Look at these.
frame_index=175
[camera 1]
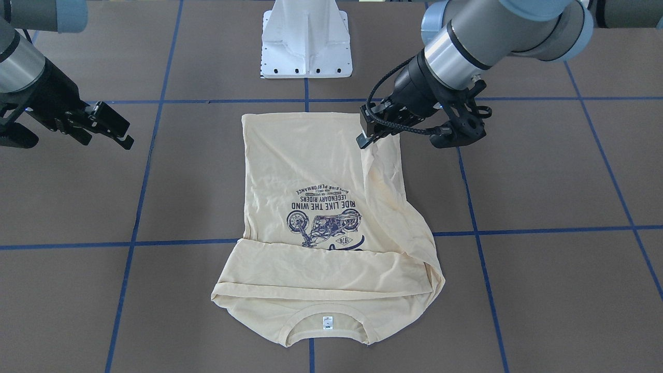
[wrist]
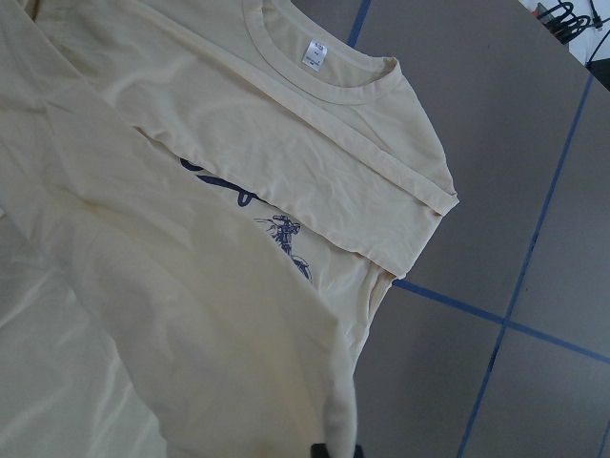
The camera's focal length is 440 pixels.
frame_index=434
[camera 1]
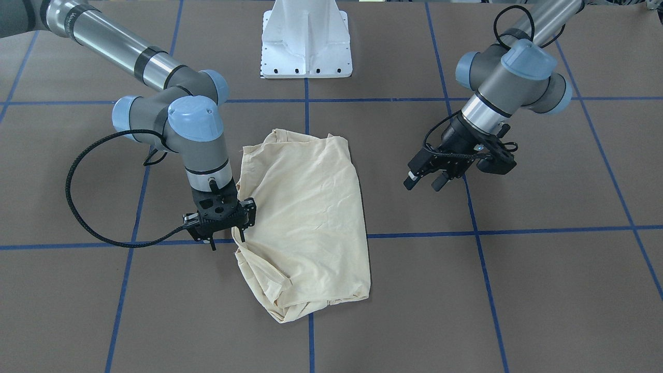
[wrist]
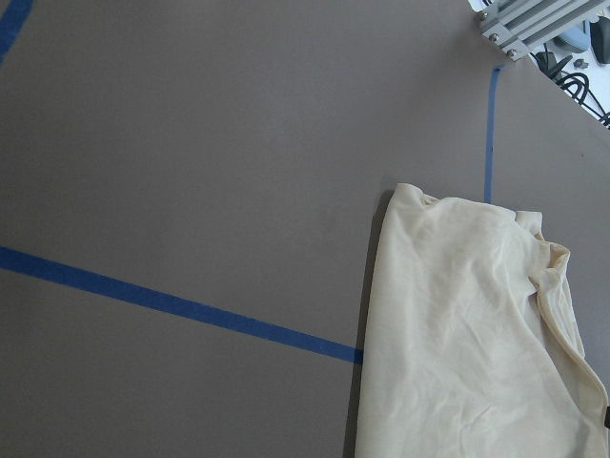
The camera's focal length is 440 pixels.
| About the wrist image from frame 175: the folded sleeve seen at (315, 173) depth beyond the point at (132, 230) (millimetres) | 234 |
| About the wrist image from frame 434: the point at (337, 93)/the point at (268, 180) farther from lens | point at (337, 93) |
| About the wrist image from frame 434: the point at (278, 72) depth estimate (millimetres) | 327 |
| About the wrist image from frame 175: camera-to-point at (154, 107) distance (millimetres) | 381 |
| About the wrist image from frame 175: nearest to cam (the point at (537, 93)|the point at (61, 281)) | point at (61, 281) |
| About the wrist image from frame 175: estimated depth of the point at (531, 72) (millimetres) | 610 |
